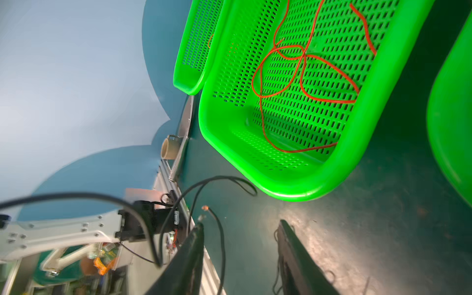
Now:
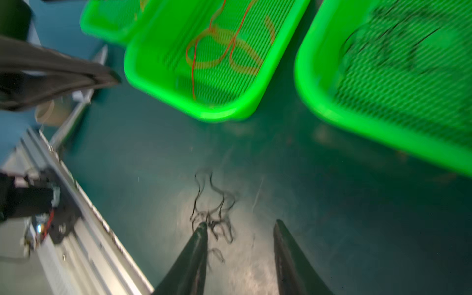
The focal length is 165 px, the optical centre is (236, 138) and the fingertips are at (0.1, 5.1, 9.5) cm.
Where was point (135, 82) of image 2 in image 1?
[207, 140]
